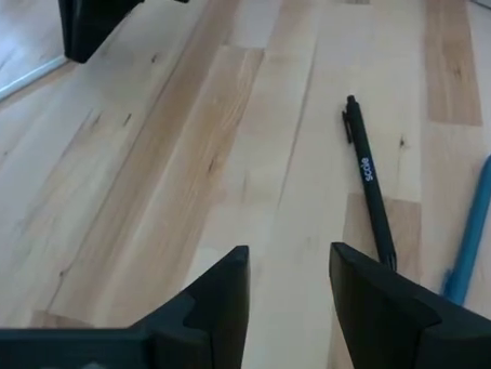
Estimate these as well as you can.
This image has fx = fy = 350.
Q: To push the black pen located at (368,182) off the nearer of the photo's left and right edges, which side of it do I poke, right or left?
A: Left.
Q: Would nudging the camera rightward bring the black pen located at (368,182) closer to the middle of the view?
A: Yes.
